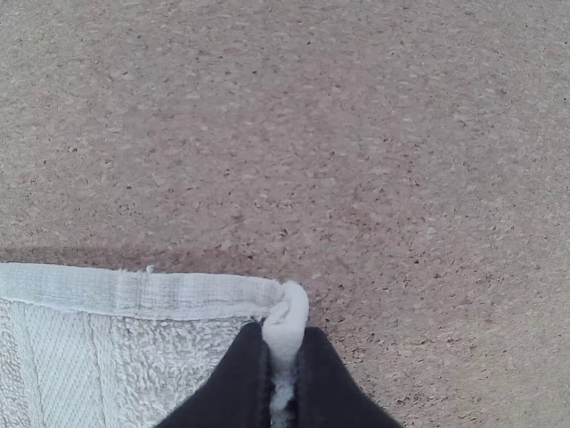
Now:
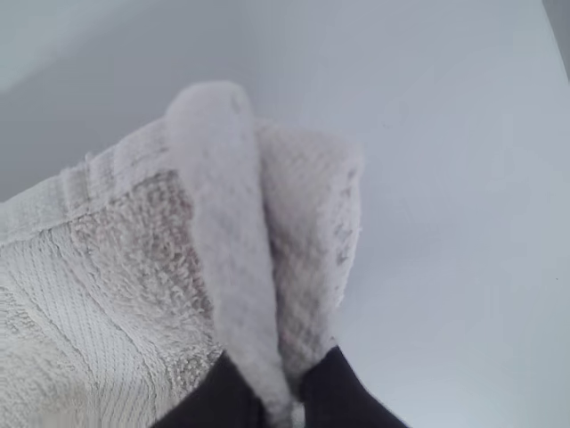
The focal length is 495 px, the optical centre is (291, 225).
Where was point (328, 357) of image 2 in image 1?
on the gripper
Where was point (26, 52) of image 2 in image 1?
out of view
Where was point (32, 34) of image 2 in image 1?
out of view
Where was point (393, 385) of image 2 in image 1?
out of view
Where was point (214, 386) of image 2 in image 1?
on the gripper
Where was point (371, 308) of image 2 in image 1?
out of view
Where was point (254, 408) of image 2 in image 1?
on the gripper
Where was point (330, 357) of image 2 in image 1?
on the gripper
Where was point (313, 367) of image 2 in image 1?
on the gripper
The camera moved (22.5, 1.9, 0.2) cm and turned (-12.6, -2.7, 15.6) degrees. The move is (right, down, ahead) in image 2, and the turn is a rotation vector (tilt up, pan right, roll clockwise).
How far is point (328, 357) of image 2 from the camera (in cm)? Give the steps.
Match in image 1: it moves with the camera, so can't triangulate
Estimated depth ≈ 7.6 cm
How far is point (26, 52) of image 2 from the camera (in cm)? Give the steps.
Match in image 1: out of view, so can't triangulate
Estimated depth ≈ 10.9 cm
